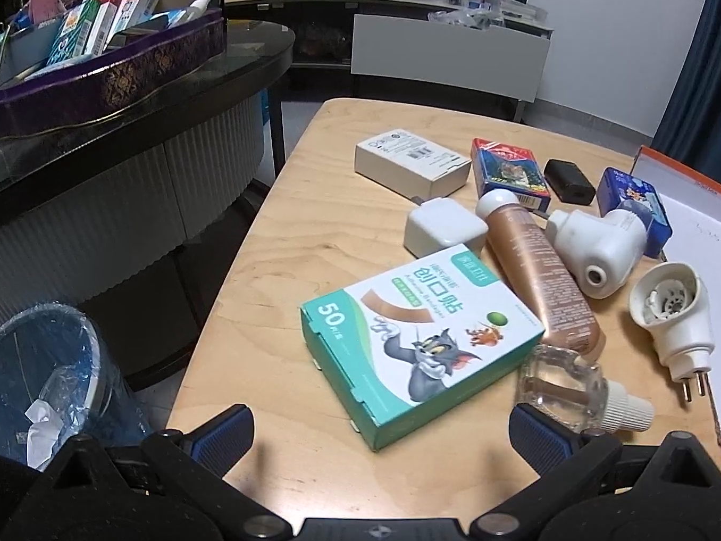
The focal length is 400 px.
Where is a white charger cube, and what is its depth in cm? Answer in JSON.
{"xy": [443, 228], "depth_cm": 23.0}
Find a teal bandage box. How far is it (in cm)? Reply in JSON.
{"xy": [417, 337], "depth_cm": 17.2}
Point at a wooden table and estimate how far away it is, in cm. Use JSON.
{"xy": [300, 209], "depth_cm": 27.4}
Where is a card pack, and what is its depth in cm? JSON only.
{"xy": [510, 172], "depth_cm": 30.5}
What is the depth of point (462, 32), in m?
0.936
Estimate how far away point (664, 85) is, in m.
1.232
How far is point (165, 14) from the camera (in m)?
0.325
